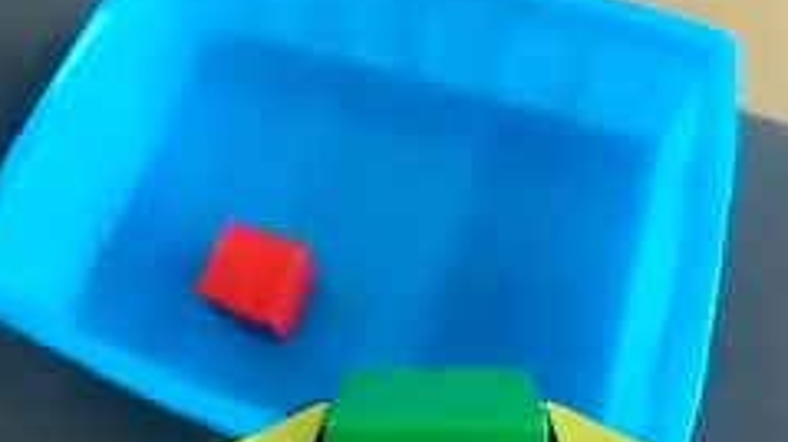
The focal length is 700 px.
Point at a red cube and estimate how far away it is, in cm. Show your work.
Pixel: (258, 278)
Edges: (212, 252), (307, 299)
Size in pixels = sqrt((307 - 212)^2 + (299 - 252)^2) = 106 px
True size ≈ 3.7 cm
Depth = focal length * true size / size in pixels = 700 * 3.7 / 106 = 24.4 cm
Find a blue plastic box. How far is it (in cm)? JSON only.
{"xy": [492, 146], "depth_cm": 28.8}
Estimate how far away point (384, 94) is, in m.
0.296
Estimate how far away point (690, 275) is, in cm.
19.7
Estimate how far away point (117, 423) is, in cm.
23.4
